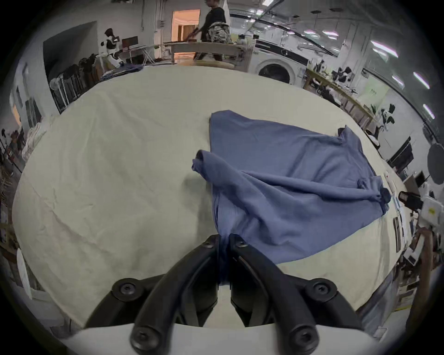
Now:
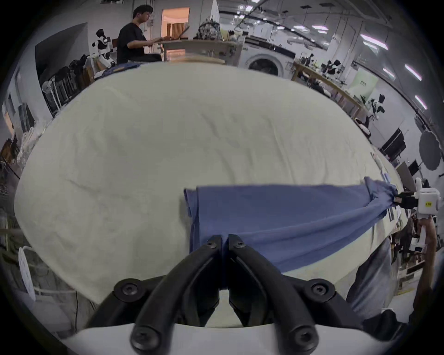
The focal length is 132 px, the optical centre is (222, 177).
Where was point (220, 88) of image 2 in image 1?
[225, 99]
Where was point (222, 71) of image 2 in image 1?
[230, 77]
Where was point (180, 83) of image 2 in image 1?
[179, 92]
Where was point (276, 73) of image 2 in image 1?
[287, 80]
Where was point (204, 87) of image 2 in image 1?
[206, 98]
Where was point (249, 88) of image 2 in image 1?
[260, 99]
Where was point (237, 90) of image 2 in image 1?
[246, 102]
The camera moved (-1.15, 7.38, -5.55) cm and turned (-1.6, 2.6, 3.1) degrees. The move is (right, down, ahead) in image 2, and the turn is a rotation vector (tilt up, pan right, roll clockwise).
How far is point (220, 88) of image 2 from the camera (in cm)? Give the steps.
In image 1: (225, 99)
Lens distortion: too large to triangulate
Estimated depth ≈ 40.1 cm
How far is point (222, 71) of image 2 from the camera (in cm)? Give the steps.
In image 1: (230, 77)
Lens distortion: too large to triangulate
Estimated depth ≈ 56.2 cm
